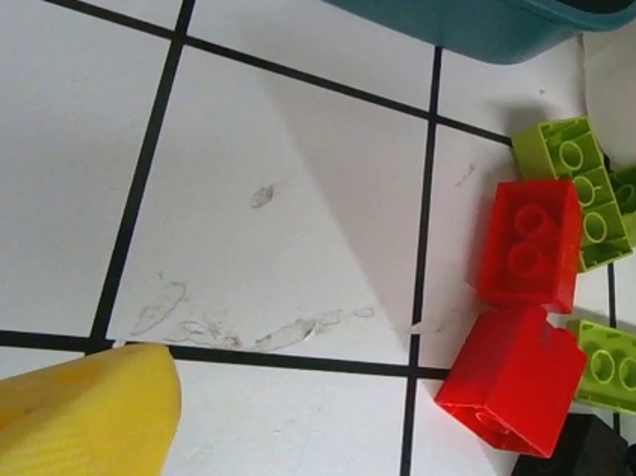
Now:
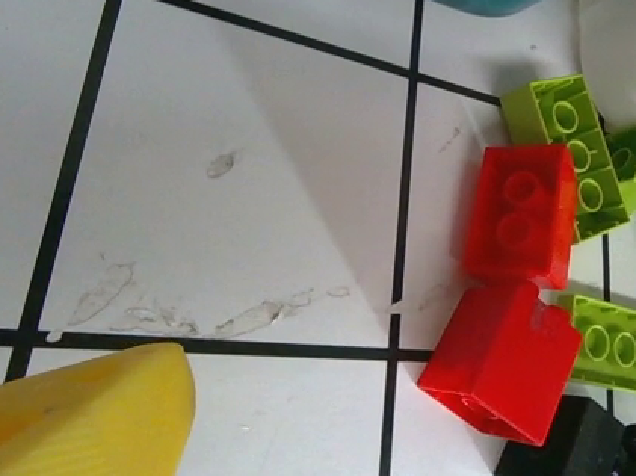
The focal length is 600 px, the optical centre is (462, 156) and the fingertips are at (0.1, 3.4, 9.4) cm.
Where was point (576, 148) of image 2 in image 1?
[581, 184]
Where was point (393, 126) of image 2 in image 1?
[414, 163]
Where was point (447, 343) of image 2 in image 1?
[462, 362]
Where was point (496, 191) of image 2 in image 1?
[507, 222]
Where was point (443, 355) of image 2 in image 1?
[458, 373]
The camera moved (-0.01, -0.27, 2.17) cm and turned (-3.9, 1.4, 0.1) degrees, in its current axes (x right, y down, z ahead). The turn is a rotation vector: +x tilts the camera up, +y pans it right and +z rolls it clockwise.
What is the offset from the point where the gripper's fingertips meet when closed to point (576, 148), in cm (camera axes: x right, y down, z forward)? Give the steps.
Same point in image 1: (581, 184)
Lens distortion: small
Corrected for the turn = (581, 184) rotated by (3.9, -1.4, -0.1) degrees = (566, 143)
Shift in x = 566 - 576 = -10 px
Pixels from centre = 566 - 462 = 104 px
Depth = (focal length * move right - pixels from centre * move ahead) / shift = (600 * (-0.01) - 104 * 2.17) / (-10) = (-6 - 225.68) / (-10) = -231.68 / (-10) = 23.2 cm
Right of the camera = (x - centre x) * depth / focal length = (576 - 462) * 23.2 / 600 = 4.4 cm
Down from the camera = (y - centre y) * depth / focal length = (148 - 156) * 23.2 / 600 = -0.3 cm
Offset = (right, down, depth) - fingertips = (4.4, -0.3, 23.2) - (0.1, 3.4, 9.4) = (4.3, -3.7, 13.8) cm
Between the fingers? no
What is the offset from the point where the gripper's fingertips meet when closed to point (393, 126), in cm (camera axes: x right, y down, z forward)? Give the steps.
Same point in image 1: (414, 163)
Lens distortion: small
Corrected for the turn = (414, 163) rotated by (3.9, -1.4, -0.1) degrees = (399, 122)
Shift in x = 399 - 393 = 6 px, too small to triangulate
Depth by eye ~ 21.5 cm
Right of the camera = (x - centre x) * depth / focal length = (393 - 462) * 21.5 / 600 = -2.5 cm
Down from the camera = (y - centre y) * depth / focal length = (126 - 156) * 21.5 / 600 = -1.1 cm
Offset = (right, down, depth) - fingertips = (-2.5, -1.1, 21.5) - (0.1, 3.4, 9.4) = (-2.6, -4.5, 12.1) cm
Between the fingers? no
